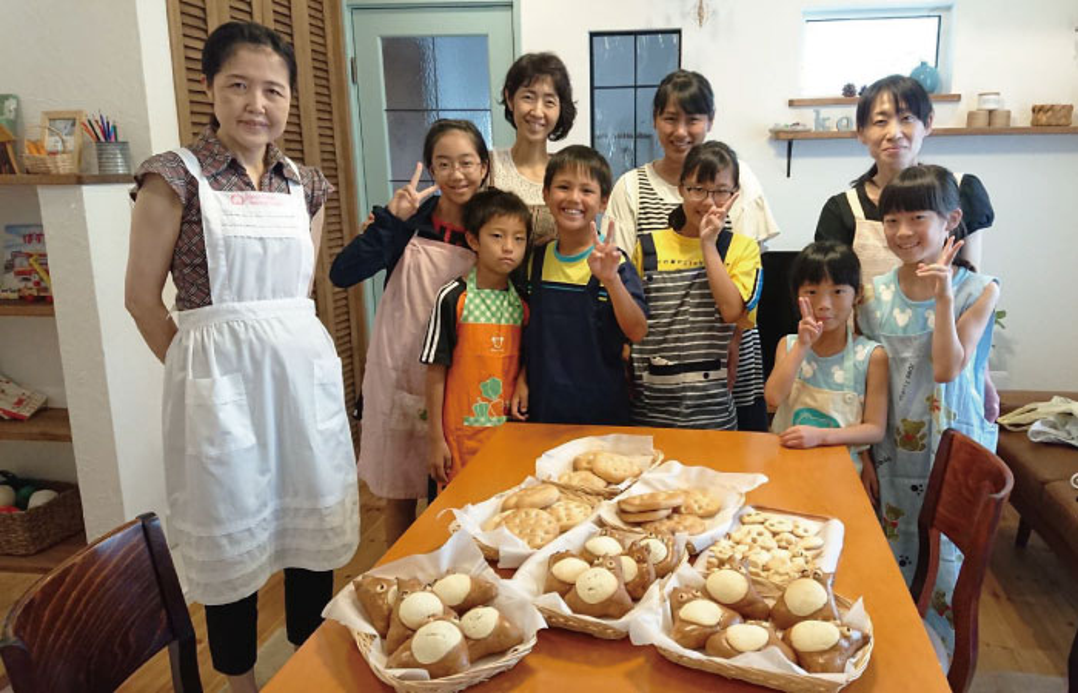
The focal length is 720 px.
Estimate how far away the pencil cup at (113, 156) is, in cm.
229.1
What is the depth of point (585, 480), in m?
1.304
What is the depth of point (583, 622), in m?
0.908
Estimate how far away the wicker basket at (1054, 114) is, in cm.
341.8
